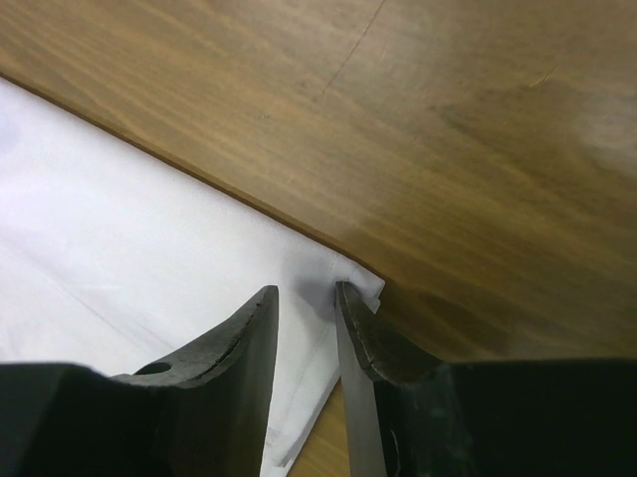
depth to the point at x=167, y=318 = 19.4 centimetres.
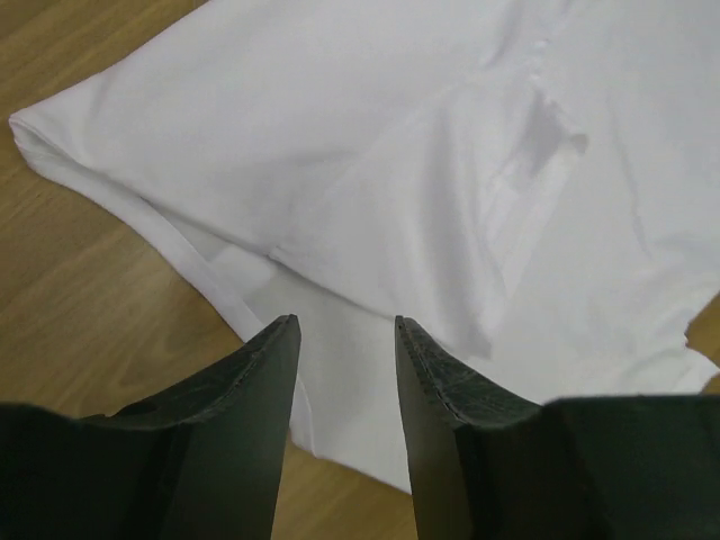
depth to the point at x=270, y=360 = 10.4 centimetres.
